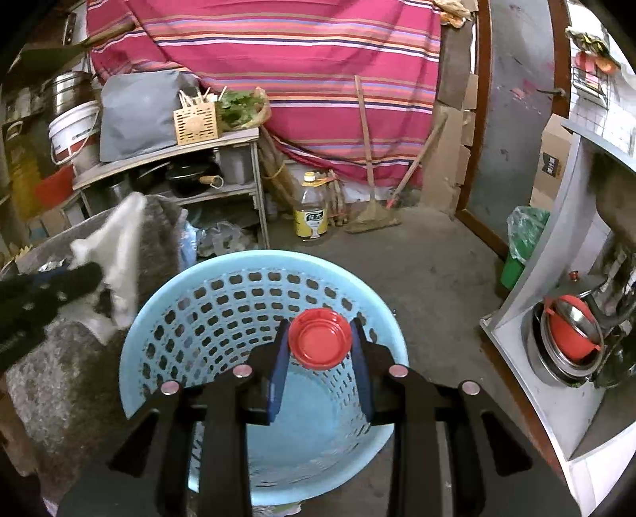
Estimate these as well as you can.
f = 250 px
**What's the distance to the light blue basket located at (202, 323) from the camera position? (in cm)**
27.1 centimeters

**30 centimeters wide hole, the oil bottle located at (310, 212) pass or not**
yep

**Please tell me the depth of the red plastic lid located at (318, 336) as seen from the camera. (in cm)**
11.8 centimeters

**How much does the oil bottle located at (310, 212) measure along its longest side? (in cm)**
31.3 centimeters

